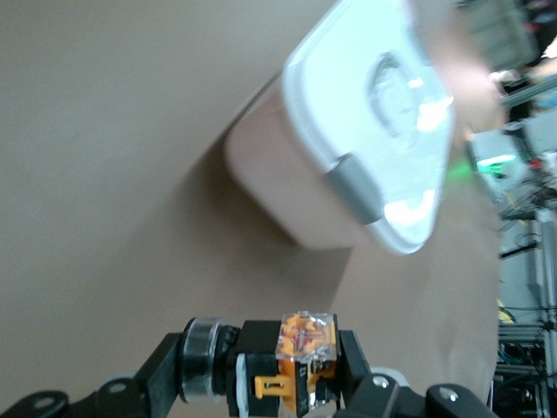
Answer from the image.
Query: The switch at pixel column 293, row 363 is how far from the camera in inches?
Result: 5.1
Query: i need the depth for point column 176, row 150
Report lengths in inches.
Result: 14.8
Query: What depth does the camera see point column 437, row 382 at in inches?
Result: 24.0
